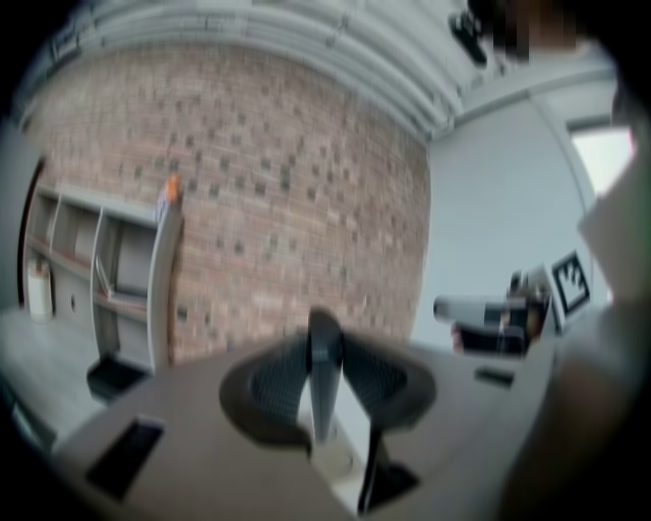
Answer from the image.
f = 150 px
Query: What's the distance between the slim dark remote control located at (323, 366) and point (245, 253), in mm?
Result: 526
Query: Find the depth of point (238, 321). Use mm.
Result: 513
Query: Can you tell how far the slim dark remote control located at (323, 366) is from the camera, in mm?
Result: 95
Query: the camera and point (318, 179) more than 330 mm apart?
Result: yes
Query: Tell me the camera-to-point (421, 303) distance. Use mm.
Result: 966
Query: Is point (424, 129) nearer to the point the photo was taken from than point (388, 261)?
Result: no
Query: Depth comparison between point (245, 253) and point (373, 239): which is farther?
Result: point (373, 239)
